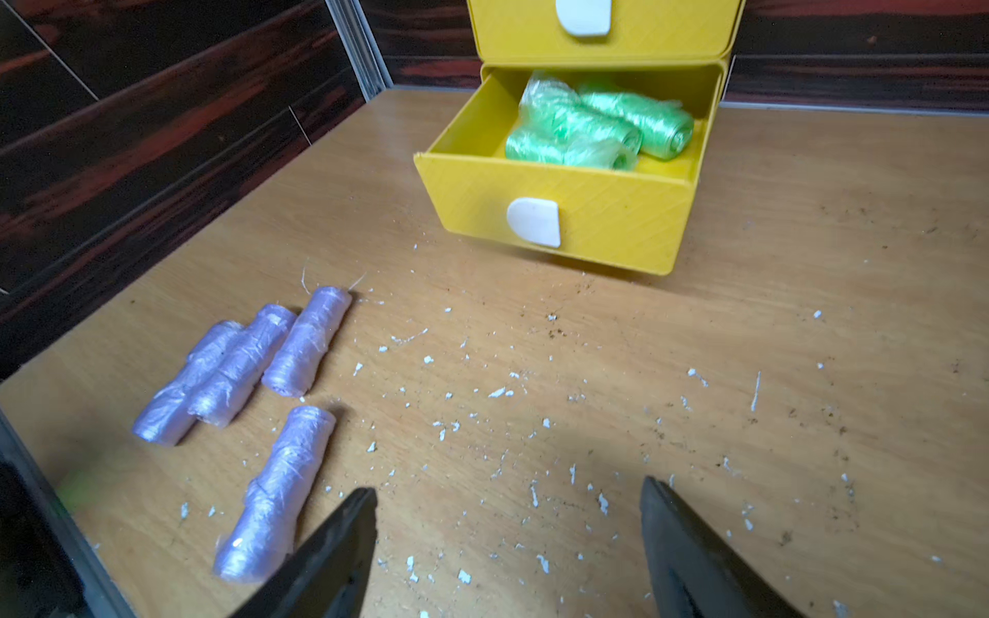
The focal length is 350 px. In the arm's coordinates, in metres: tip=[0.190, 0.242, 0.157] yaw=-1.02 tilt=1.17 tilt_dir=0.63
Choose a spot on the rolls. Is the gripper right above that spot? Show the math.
Rolls: at (599, 131)
Where the gripper would land: (547, 567)
Error right in the image: about 0.069 m
Error up in the image: about 0.250 m
Image right, in the arm's axes = (cos(yaw), sin(yaw)) = (cos(-1.02), sin(-1.02)) = (0.523, -0.852)
Image up, in the arm's axes = (-sin(yaw), cos(yaw)) = (0.852, 0.523)
Move = error right * image right + error up * image up = 0.069 * (0.523, -0.852) + 0.250 * (0.852, 0.523) = (0.249, 0.072) m
Target = tip + move = (0.190, 0.242) + (0.249, 0.072) = (0.439, 0.314) m
Length of the move = sqrt(0.249^2 + 0.072^2) = 0.259 m
Lined up (within 0.02 m)? 0.259 >= 0.02, so no
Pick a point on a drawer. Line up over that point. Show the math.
Drawer: at (616, 213)
Where the gripper would land: (547, 567)
Error right in the image: about 0.063 m
Error up in the image: about 0.154 m
Image right, in the arm's axes = (cos(yaw), sin(yaw)) = (cos(-1.02), sin(-1.02)) = (0.523, -0.852)
Image up, in the arm's axes = (-sin(yaw), cos(yaw)) = (0.852, 0.523)
Move = error right * image right + error up * image up = 0.063 * (0.523, -0.852) + 0.154 * (0.852, 0.523) = (0.164, 0.027) m
Target = tip + move = (0.190, 0.242) + (0.164, 0.027) = (0.354, 0.269) m
Length of the move = sqrt(0.164^2 + 0.027^2) = 0.166 m
Lined up before the move (within 0.02 m)? 0.166 >= 0.02, so no
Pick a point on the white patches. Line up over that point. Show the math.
White patches: at (501, 393)
Where the gripper would land: (547, 567)
Error right in the image: about -0.028 m
Error up in the image: about 0.109 m
Image right, in the arm's axes = (cos(yaw), sin(yaw)) = (cos(-1.02), sin(-1.02)) = (0.523, -0.852)
Image up, in the arm's axes = (-sin(yaw), cos(yaw)) = (0.852, 0.523)
Move = error right * image right + error up * image up = -0.028 * (0.523, -0.852) + 0.109 * (0.852, 0.523) = (0.078, 0.081) m
Target = tip + move = (0.190, 0.242) + (0.078, 0.081) = (0.268, 0.323) m
Length of the move = sqrt(0.078^2 + 0.081^2) = 0.112 m
Lined up before the move (within 0.02 m)? 0.112 >= 0.02, so no
